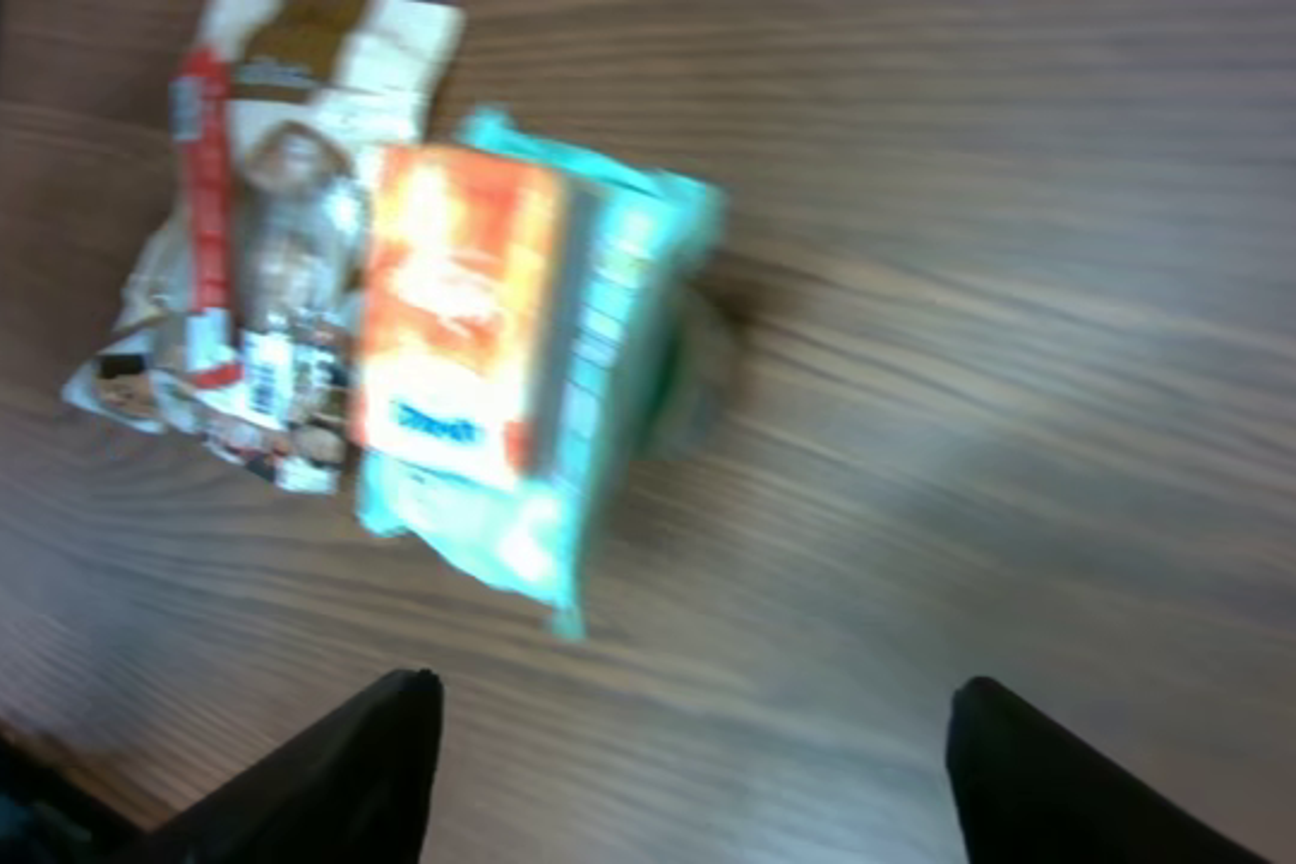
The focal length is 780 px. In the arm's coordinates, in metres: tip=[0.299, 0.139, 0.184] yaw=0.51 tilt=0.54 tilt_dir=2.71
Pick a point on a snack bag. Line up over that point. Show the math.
Snack bag: pixel (303, 87)
Spot straight below the gripper: (883, 527)
Error right in the picture ≈ -0.253 m
Error up in the picture ≈ 0.187 m
Picture right, in the arm's axes = (cos(yaw), sin(yaw)) = (cos(0.51), sin(0.51)) = (0.873, 0.488)
Picture up, in the arm's axes = (-sin(yaw), cos(yaw)) = (-0.488, 0.873)
Move = error right · picture right + error up · picture up = -0.253 · (0.873, 0.488) + 0.187 · (-0.488, 0.873) = (-0.312, 0.040) m
Target = tip + move = (0.299, 0.139) + (-0.312, 0.040) = (-0.013, 0.179) m
Distance to move = √((-0.312)² + 0.040²) = 0.315 m
Lined up before moving (within 0.02 m)? 0.315 ≥ 0.02, so no
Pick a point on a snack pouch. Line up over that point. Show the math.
Snack pouch: pixel (510, 529)
Spot straight below the gripper: (883, 527)
Error right in the picture ≈ -0.089 m
Error up in the picture ≈ 0.007 m
Picture right, in the arm's axes = (cos(yaw), sin(yaw)) = (cos(0.51), sin(0.51)) = (0.873, 0.488)
Picture up, in the arm's axes = (-sin(yaw), cos(yaw)) = (-0.488, 0.873)
Move = error right · picture right + error up · picture up = -0.089 · (0.873, 0.488) + 0.007 · (-0.488, 0.873) = (-0.081, -0.037) m
Target = tip + move = (0.299, 0.139) + (-0.081, -0.037) = (0.218, 0.102) m
Distance to move = √((-0.081)² + (-0.037)²) = 0.089 m
Lined up before moving (within 0.02 m)? 0.089 ≥ 0.02, so no
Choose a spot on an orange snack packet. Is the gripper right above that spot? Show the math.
Orange snack packet: pixel (462, 274)
Spot straight below the gripper: (883, 527)
Error right in the picture ≈ -0.083 m
Error up in the picture ≈ 0.071 m
Picture right, in the arm's axes = (cos(yaw), sin(yaw)) = (cos(0.51), sin(0.51)) = (0.873, 0.488)
Picture up, in the arm's axes = (-sin(yaw), cos(yaw)) = (-0.488, 0.873)
Move = error right · picture right + error up · picture up = -0.083 · (0.873, 0.488) + 0.071 · (-0.488, 0.873) = (-0.107, 0.021) m
Target = tip + move = (0.299, 0.139) + (-0.107, 0.021) = (0.192, 0.160) m
Distance to move = √((-0.107)² + 0.021²) = 0.109 m
Lined up (within 0.02 m)? 0.109 ≥ 0.02, so no
